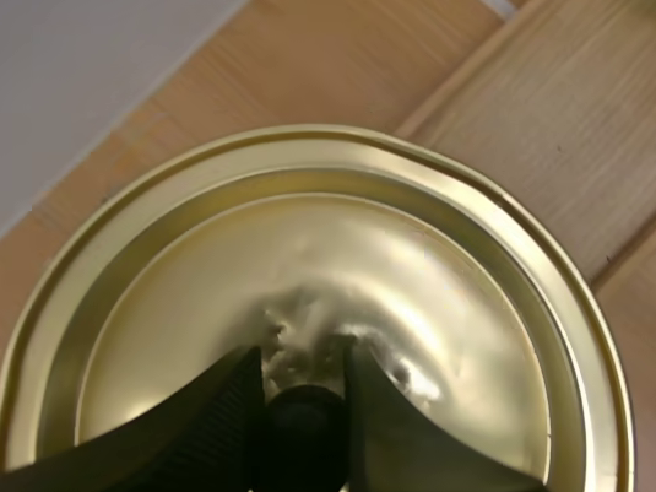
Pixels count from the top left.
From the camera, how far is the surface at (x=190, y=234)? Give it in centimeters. 14.0 centimeters
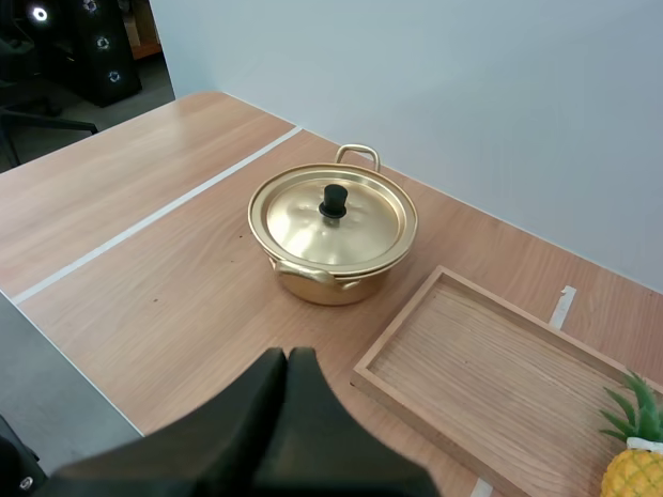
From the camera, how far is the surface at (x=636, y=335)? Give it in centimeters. 42.1 centimeters
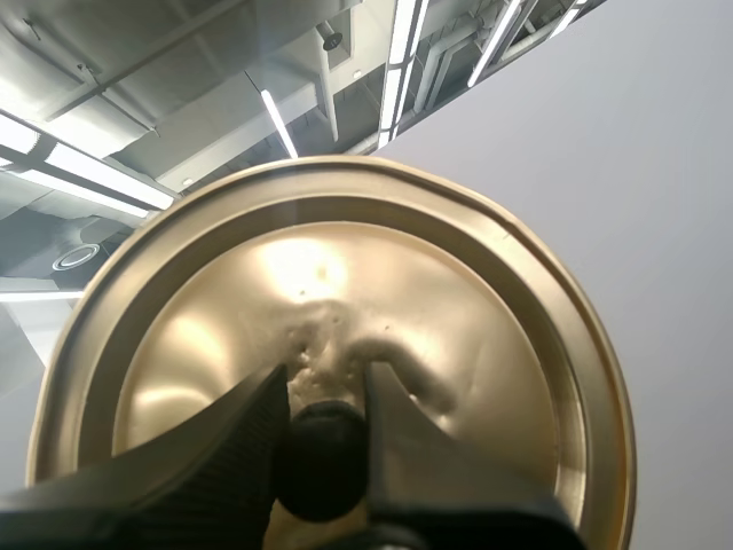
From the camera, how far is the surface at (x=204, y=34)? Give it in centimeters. 208.0 centimeters
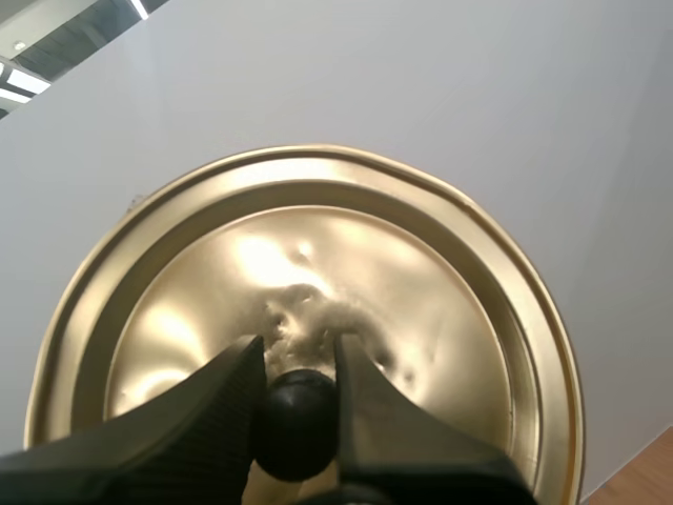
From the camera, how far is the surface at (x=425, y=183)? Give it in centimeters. 13.3 centimeters
